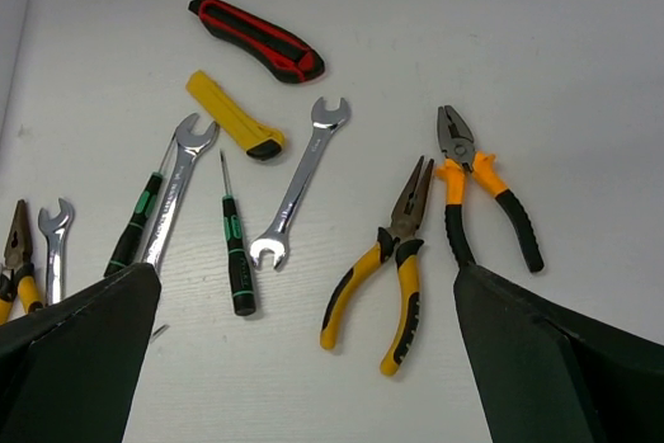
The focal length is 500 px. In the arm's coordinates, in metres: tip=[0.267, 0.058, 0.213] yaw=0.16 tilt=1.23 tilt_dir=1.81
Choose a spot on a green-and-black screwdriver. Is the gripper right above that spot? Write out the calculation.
Green-and-black screwdriver: pixel (244, 298)
Spot straight below the gripper: (374, 345)
Offset right in the picture ~ -0.090 m
Offset up in the picture ~ 0.033 m
Picture right, in the arm's axes = (cos(yaw), sin(yaw)) = (cos(0.16), sin(0.16)) = (0.987, 0.159)
Picture up, in the arm's axes = (-sin(yaw), cos(yaw)) = (-0.159, 0.987)
Move = offset right * picture right + offset up * picture up = -0.090 * (0.987, 0.159) + 0.033 * (-0.159, 0.987) = (-0.094, 0.018) m
Target = tip + move = (0.267, 0.058) + (-0.094, 0.018) = (0.173, 0.076) m
Distance to move = sqrt((-0.094)**2 + 0.018**2) = 0.096 m
Lined up (within 0.02 m)? 0.096 >= 0.02, so no
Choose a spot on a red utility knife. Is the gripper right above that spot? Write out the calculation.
Red utility knife: pixel (295, 64)
Spot straight below the gripper: (374, 345)
Offset right in the picture ~ -0.054 m
Offset up in the picture ~ 0.233 m
Picture right, in the arm's axes = (cos(yaw), sin(yaw)) = (cos(0.16), sin(0.16)) = (0.987, 0.159)
Picture up, in the arm's axes = (-sin(yaw), cos(yaw)) = (-0.159, 0.987)
Move = offset right * picture right + offset up * picture up = -0.054 * (0.987, 0.159) + 0.233 * (-0.159, 0.987) = (-0.090, 0.221) m
Target = tip + move = (0.267, 0.058) + (-0.090, 0.221) = (0.177, 0.279) m
Distance to move = sqrt((-0.090)**2 + 0.221**2) = 0.239 m
Lined up (within 0.02 m)? 0.239 >= 0.02, so no
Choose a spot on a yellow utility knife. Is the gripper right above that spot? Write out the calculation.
Yellow utility knife: pixel (263, 142)
Spot straight below the gripper: (374, 345)
Offset right in the picture ~ -0.080 m
Offset up in the picture ~ 0.160 m
Picture right, in the arm's axes = (cos(yaw), sin(yaw)) = (cos(0.16), sin(0.16)) = (0.987, 0.159)
Picture up, in the arm's axes = (-sin(yaw), cos(yaw)) = (-0.159, 0.987)
Move = offset right * picture right + offset up * picture up = -0.080 * (0.987, 0.159) + 0.160 * (-0.159, 0.987) = (-0.104, 0.145) m
Target = tip + move = (0.267, 0.058) + (-0.104, 0.145) = (0.163, 0.203) m
Distance to move = sqrt((-0.104)**2 + 0.145**2) = 0.178 m
Lined up (within 0.02 m)? 0.178 >= 0.02, so no
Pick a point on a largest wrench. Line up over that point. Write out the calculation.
Largest wrench: pixel (272, 241)
Spot straight below the gripper: (374, 345)
Offset right in the picture ~ -0.074 m
Offset up in the picture ~ 0.079 m
Picture right, in the arm's axes = (cos(yaw), sin(yaw)) = (cos(0.16), sin(0.16)) = (0.987, 0.159)
Picture up, in the arm's axes = (-sin(yaw), cos(yaw)) = (-0.159, 0.987)
Move = offset right * picture right + offset up * picture up = -0.074 * (0.987, 0.159) + 0.079 * (-0.159, 0.987) = (-0.086, 0.066) m
Target = tip + move = (0.267, 0.058) + (-0.086, 0.066) = (0.181, 0.124) m
Distance to move = sqrt((-0.086)**2 + 0.066**2) = 0.108 m
Already lined up (within 0.02 m)? 0.108 >= 0.02, so no
